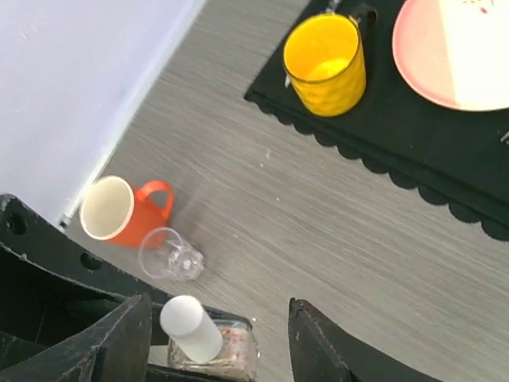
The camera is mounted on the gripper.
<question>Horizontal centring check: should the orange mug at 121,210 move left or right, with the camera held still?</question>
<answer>right</answer>
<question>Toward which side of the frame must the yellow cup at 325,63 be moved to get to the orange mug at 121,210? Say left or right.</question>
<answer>left</answer>
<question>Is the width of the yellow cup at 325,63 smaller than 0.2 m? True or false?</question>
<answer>true</answer>
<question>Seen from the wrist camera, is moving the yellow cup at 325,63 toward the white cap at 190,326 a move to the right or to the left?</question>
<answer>left</answer>
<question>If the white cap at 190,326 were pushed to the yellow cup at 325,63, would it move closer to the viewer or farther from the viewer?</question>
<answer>farther</answer>
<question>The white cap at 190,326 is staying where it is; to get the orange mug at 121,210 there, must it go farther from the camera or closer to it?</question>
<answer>closer</answer>
